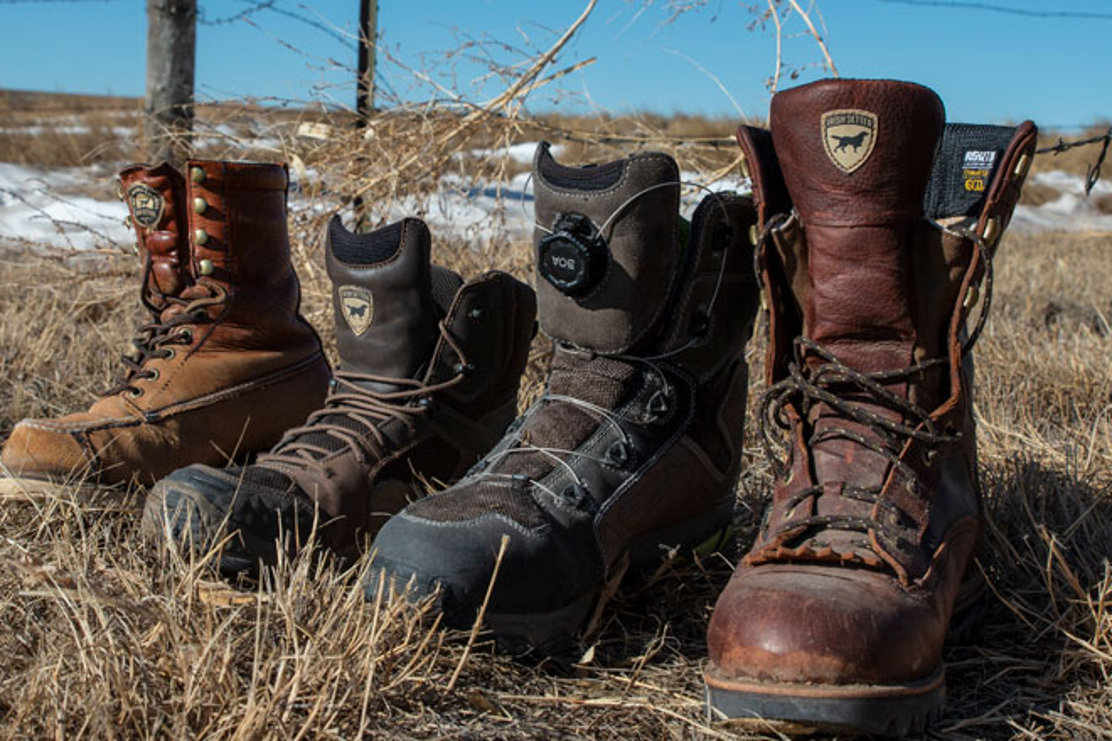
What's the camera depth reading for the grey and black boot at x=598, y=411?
Around 861 millimeters
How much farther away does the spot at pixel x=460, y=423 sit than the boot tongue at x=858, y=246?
Around 219 millimeters
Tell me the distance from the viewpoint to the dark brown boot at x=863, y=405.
Around 791 millimeters
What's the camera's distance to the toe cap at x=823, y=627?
Around 700 millimeters
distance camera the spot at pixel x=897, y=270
Around 768 millimeters
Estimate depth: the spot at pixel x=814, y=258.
Around 784 millimeters
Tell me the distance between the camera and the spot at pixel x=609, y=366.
Around 870 millimeters
